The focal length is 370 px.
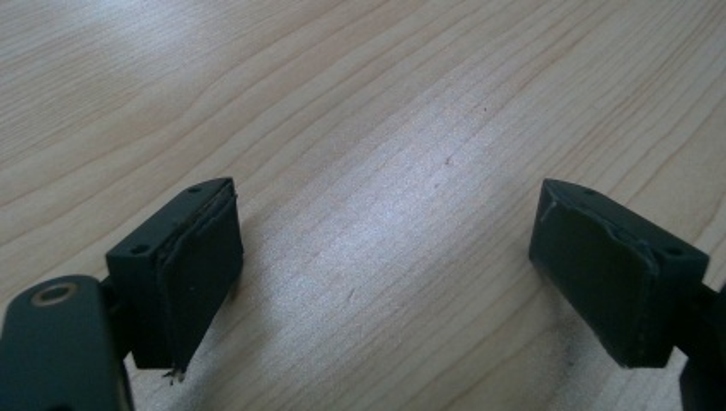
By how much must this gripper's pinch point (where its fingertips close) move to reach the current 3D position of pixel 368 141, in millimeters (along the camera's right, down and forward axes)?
(-8, -23, 8)

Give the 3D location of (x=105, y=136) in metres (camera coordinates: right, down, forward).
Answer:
(-0.082, -0.022, 0.118)

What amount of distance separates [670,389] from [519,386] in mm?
37

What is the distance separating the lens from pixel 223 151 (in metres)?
0.116

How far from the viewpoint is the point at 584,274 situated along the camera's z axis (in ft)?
0.249

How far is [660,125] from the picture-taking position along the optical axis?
124mm

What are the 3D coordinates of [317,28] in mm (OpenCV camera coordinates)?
(-17, -67, 140)

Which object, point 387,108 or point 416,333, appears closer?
point 416,333

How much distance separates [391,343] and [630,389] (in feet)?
0.196

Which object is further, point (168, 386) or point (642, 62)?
point (642, 62)

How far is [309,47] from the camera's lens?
13.6 cm

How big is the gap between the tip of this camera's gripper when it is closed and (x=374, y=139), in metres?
0.025

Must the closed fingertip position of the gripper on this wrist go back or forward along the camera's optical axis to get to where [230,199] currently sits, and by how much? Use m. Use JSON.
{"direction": "back", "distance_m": 0.025}

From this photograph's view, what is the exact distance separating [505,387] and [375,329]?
34 mm

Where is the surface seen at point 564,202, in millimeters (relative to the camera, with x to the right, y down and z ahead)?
(43, -1, 78)

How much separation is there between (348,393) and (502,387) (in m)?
0.038

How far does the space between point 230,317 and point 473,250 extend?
0.068 meters

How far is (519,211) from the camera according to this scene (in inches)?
4.34

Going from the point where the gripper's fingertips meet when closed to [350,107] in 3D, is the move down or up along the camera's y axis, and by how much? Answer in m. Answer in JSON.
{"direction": "up", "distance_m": 0.035}

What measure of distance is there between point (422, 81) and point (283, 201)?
0.064 meters

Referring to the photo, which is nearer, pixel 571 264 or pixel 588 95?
pixel 571 264

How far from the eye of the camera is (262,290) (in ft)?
0.325

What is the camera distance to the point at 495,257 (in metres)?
0.104

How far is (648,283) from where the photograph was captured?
59 mm

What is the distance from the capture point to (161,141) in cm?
11.8
